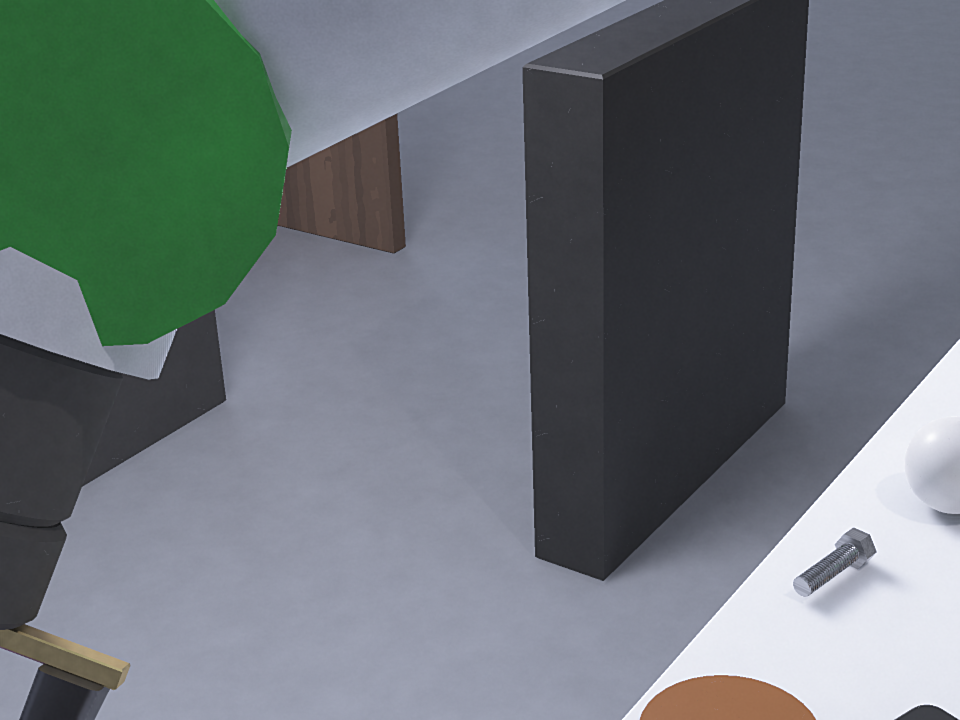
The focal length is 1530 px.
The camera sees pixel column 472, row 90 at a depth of 4.23 metres.
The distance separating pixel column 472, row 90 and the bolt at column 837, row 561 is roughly 3.51 metres.
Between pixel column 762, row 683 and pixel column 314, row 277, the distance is 2.42 metres.
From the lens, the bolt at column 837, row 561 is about 0.84 metres away.
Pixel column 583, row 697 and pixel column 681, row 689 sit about 1.18 metres from each other.
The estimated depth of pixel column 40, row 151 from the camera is 0.37 metres.
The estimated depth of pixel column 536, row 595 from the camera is 2.11 metres.
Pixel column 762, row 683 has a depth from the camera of 0.76 metres.
